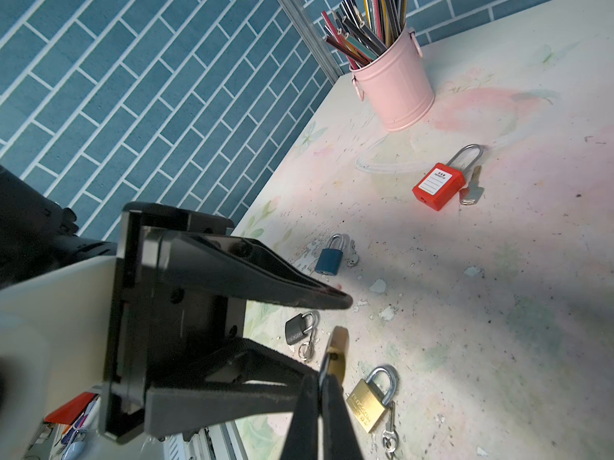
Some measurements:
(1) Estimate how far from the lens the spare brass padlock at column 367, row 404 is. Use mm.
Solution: 237 millimeters
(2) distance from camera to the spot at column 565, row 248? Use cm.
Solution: 20.7 centimeters
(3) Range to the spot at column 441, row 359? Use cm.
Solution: 22.5 centimeters
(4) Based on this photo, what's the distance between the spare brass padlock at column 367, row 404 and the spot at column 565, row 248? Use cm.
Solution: 21.5 centimeters
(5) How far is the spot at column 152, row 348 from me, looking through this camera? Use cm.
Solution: 10.9 centimeters
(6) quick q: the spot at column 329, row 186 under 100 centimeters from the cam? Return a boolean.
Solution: True
